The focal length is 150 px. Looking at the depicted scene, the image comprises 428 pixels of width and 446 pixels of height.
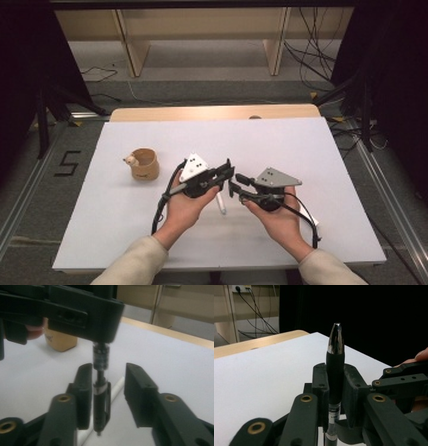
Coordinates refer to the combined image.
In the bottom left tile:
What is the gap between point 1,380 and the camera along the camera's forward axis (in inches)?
9.98

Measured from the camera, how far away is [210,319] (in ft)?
4.645

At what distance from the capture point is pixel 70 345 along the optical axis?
33.7 cm

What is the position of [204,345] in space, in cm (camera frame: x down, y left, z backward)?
(-5.3, -25.4, -39.7)

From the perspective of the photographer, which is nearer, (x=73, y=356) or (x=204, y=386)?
(x=204, y=386)

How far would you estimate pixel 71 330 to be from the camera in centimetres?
7.9

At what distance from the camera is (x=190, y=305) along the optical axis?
1.473m

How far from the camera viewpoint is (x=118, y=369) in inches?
11.13

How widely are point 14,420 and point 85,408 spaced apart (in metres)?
0.033

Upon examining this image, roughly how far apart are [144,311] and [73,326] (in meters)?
2.818

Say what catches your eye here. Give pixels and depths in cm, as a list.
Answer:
- pen (100, 398): 10.1 cm

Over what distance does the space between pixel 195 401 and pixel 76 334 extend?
22.0 centimetres

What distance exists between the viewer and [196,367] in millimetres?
288

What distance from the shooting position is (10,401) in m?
0.216

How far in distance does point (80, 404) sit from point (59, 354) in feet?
0.884

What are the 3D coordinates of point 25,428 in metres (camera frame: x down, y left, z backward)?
(0.026, 0.034, -0.058)

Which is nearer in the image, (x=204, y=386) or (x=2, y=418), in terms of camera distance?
(x=2, y=418)
